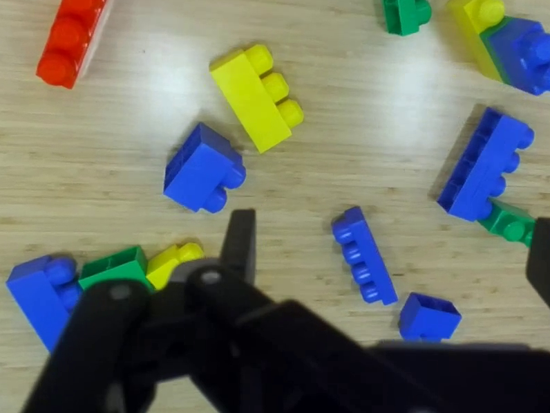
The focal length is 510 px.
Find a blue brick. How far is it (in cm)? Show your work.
Location: (430, 315)
Endpoints: (401, 314), (456, 327)
Span in pixels = √((456 - 401)² + (327 - 314)²) = 57 px
Actual span ≈ 7.2 cm
Depth = focal length · actual span / span in pixels = 510 · 7.2 / 57 = 64.4 cm
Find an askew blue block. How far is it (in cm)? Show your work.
Location: (503, 135)
Endpoints: (459, 217), (513, 118)
Span in pixels = √((513 - 459)² + (217 - 118)²) = 113 px
Actual span ≈ 12.5 cm
Depth = focal length · actual span / span in pixels = 510 · 12.5 / 113 = 56.4 cm
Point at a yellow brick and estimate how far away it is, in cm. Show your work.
Location: (254, 93)
Endpoints: (233, 52), (285, 138)
Span in pixels = √((285 - 233)² + (138 - 52)²) = 100 px
Actual span ≈ 9.7 cm
Depth = focal length · actual span / span in pixels = 510 · 9.7 / 100 = 49.5 cm
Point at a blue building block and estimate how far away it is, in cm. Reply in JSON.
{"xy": [352, 235], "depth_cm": 56.9}
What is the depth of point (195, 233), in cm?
55.9
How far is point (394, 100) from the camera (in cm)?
54.8
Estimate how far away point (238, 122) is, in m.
0.523
